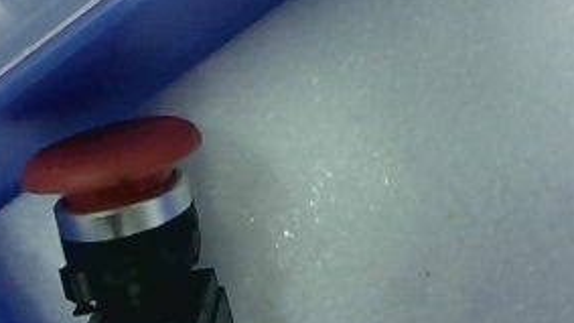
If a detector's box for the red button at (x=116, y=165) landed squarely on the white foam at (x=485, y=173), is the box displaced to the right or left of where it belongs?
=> right
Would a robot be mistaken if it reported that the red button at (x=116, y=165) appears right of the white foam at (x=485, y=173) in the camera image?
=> yes
